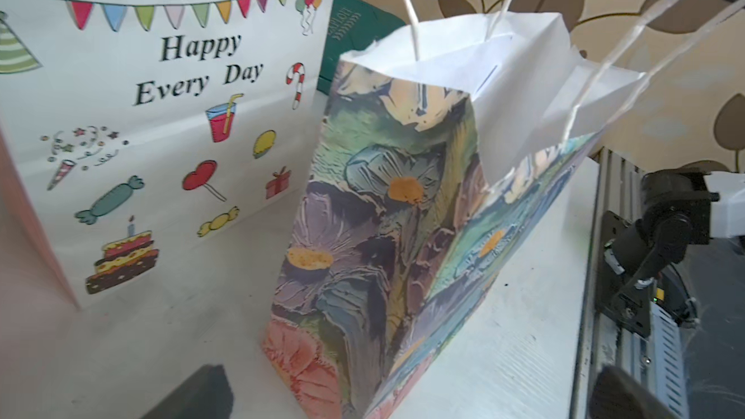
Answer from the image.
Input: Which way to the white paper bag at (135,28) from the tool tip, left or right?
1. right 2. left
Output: 2
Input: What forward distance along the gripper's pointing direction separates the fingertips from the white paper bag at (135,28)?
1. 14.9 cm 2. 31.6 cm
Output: 1
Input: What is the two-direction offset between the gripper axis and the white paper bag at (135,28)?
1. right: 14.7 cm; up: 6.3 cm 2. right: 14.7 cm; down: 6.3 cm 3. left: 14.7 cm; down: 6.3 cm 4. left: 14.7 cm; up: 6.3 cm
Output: 4
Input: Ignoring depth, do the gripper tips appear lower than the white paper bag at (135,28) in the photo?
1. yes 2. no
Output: 1
